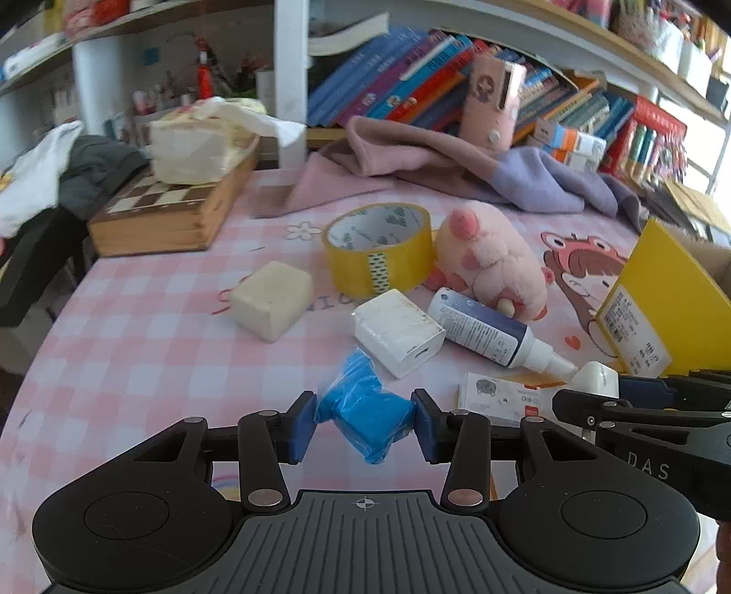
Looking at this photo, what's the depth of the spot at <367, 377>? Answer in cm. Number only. 15.0
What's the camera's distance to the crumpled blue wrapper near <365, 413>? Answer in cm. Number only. 13.4
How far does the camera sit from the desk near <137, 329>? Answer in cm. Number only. 23.5
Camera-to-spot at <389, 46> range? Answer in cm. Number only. 41.3
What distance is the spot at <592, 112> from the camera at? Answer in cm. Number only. 46.7
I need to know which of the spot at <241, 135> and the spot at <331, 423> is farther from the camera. spot at <241, 135>
